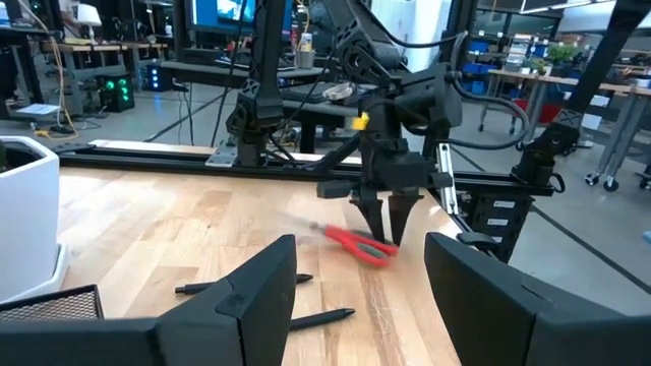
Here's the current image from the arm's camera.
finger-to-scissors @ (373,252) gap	0.332 metres
